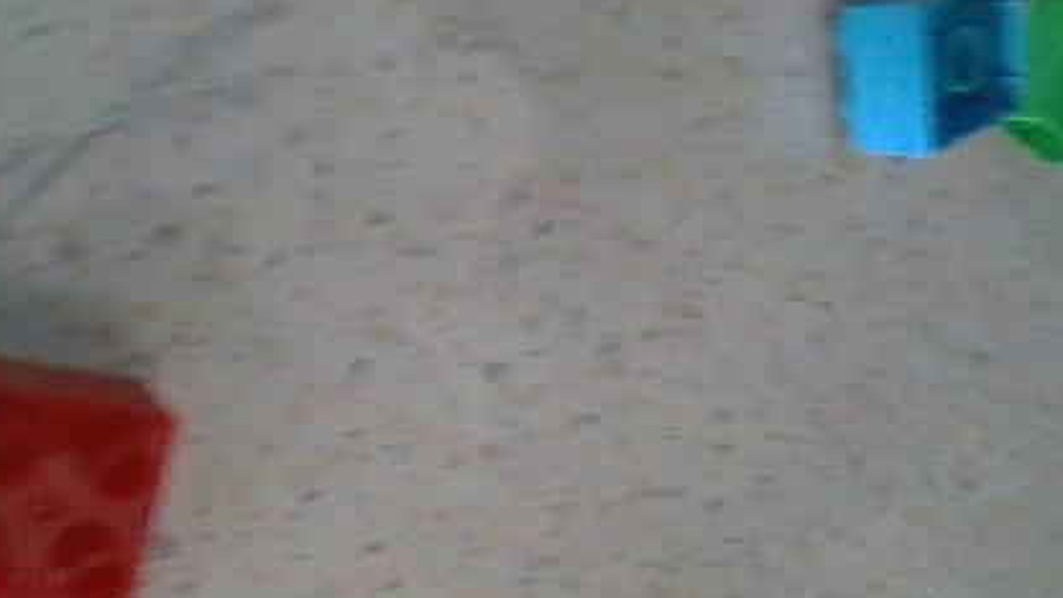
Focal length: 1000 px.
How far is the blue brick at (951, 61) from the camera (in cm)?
20.9
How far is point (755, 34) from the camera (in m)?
0.201
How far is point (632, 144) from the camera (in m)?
0.193
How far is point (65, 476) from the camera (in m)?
0.135
